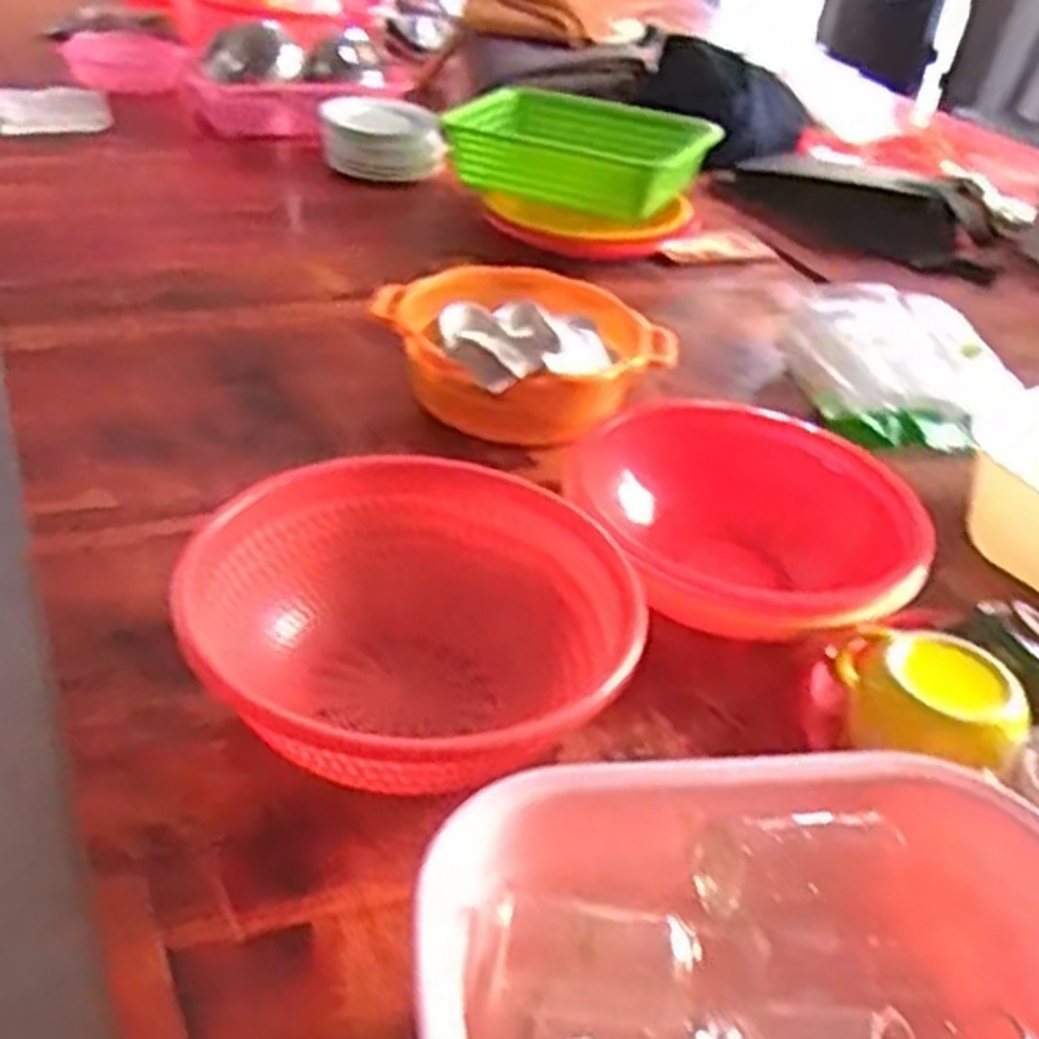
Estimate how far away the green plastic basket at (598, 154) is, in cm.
139.6
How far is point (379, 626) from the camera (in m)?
0.621
